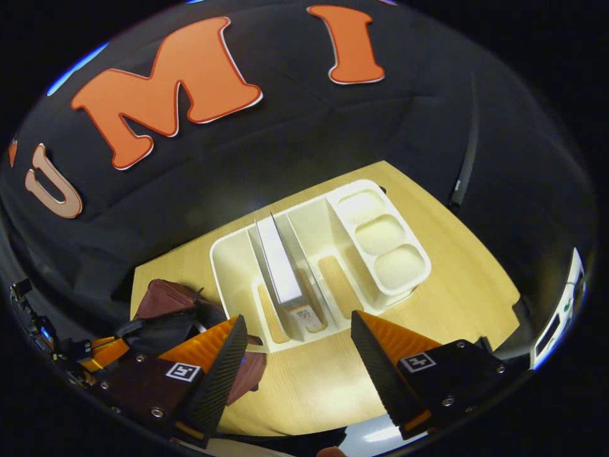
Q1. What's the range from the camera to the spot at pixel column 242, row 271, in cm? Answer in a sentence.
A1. In camera coordinates, the spot at pixel column 242, row 271 has a depth of 43 cm.

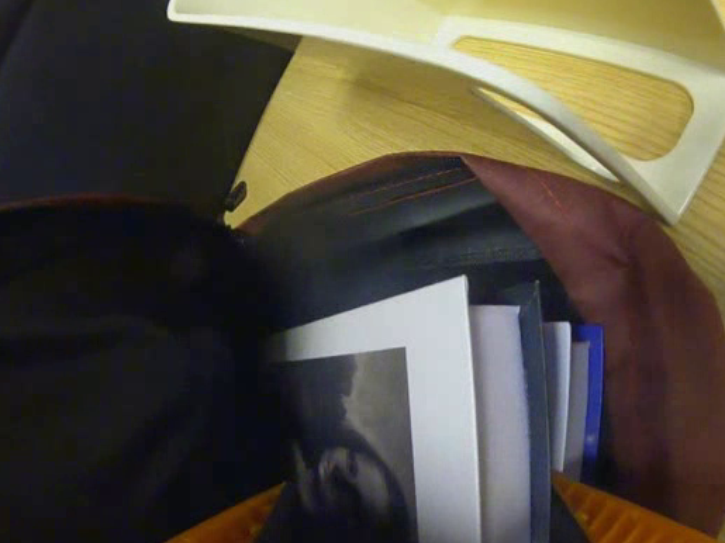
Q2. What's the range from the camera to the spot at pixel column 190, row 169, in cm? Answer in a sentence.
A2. In camera coordinates, the spot at pixel column 190, row 169 has a depth of 49 cm.

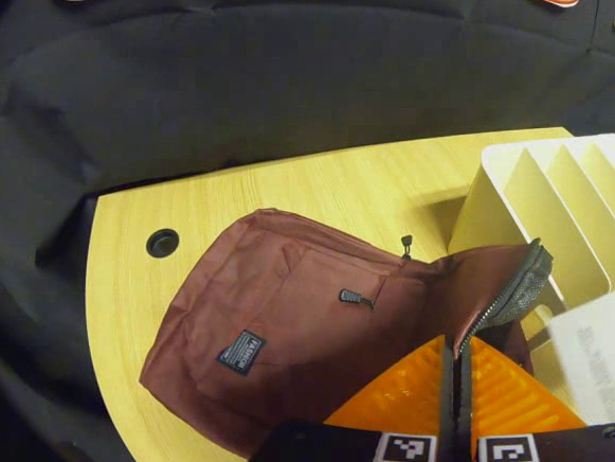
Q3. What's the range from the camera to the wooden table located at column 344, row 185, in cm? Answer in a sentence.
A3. In camera coordinates, the wooden table located at column 344, row 185 has a depth of 55 cm.

